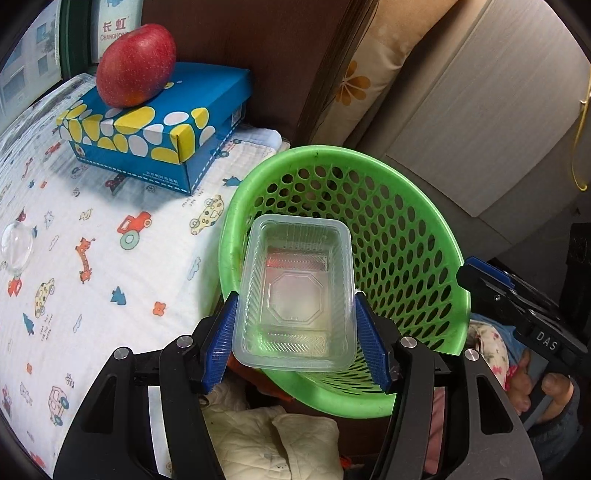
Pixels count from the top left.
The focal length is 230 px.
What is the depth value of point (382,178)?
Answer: around 0.268m
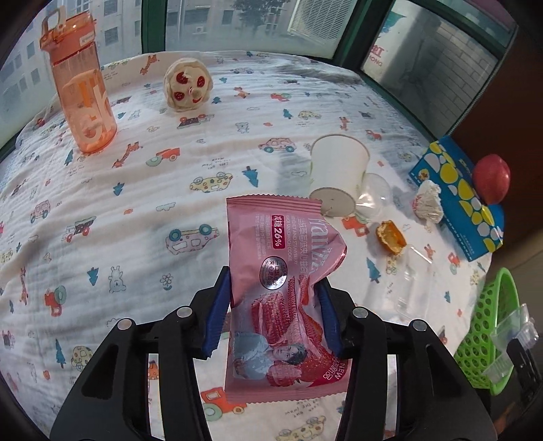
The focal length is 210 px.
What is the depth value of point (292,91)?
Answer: around 0.386m
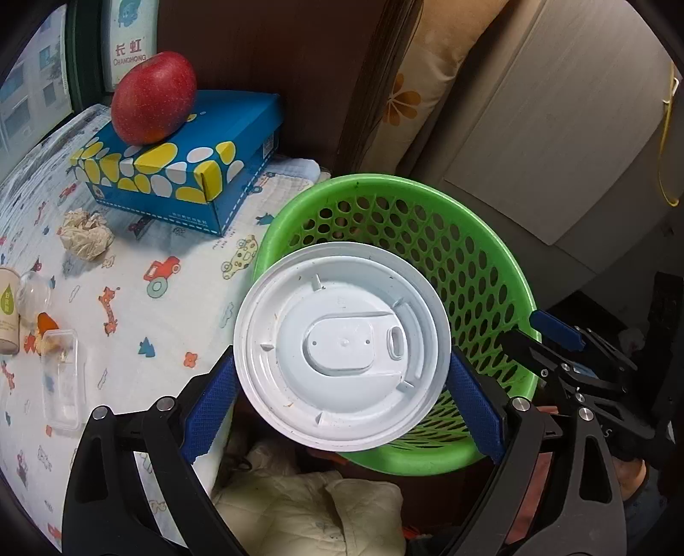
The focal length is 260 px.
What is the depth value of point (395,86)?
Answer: around 0.454m
